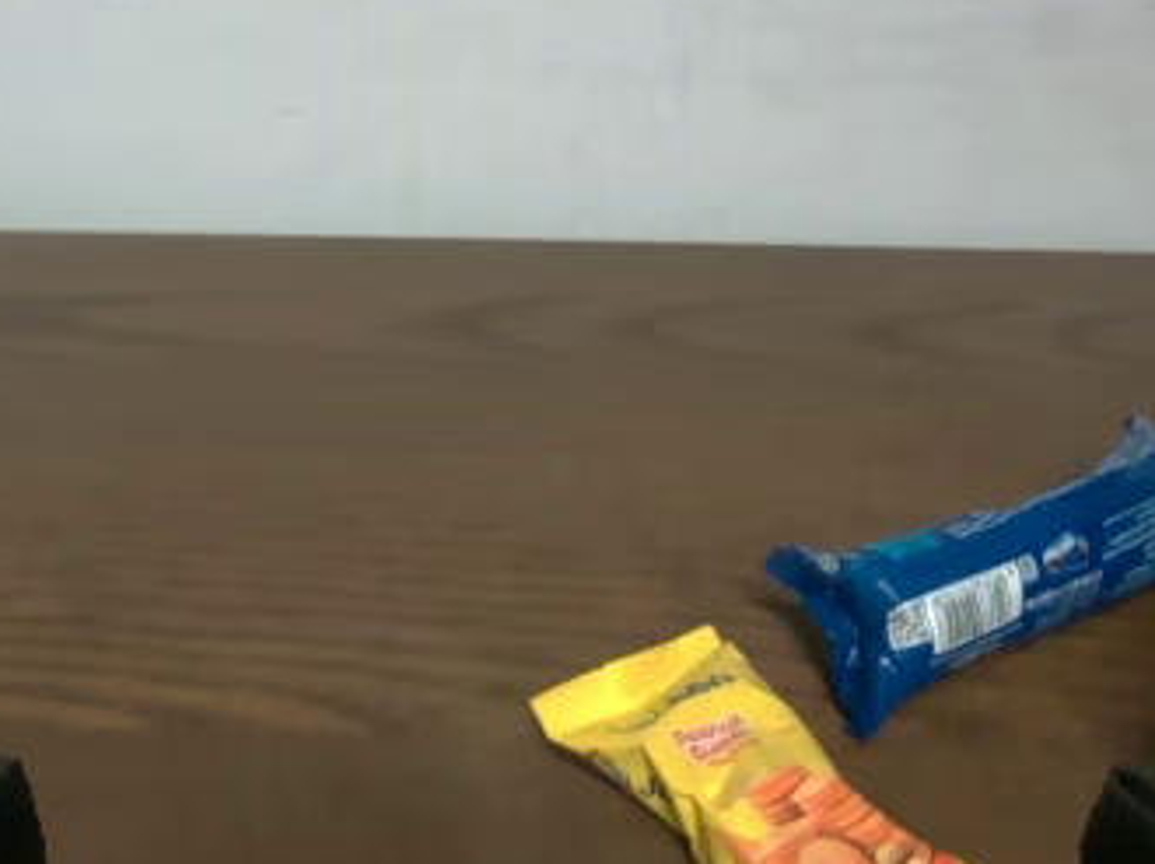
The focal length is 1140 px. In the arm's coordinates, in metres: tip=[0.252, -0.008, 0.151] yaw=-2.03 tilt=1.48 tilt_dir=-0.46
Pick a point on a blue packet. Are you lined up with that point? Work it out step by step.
Blue packet: pixel (988, 578)
Going straight down, the gripper lands: below the image
Gap right in the image ≈ 0.128 m
Gap up in the image ≈ 0.187 m
Image right, in the arm's axes = (cos(yaw), sin(yaw)) = (cos(-2.03), sin(-2.03)) = (-0.443, -0.896)
Image up, in the arm's axes = (-sin(yaw), cos(yaw)) = (0.896, -0.443)
Move = gap right * image right + gap up * image up = 0.128 * (-0.443, -0.896) + 0.187 * (0.896, -0.443) = (0.111, -0.198) m
Goal = tip + move = (0.252, -0.008) + (0.111, -0.198) = (0.363, -0.206) m
Distance to move = sqrt(0.111^2 + (-0.198)^2) = 0.227 m
Lined up (within 0.02 m)? 0.227 >= 0.02, so no
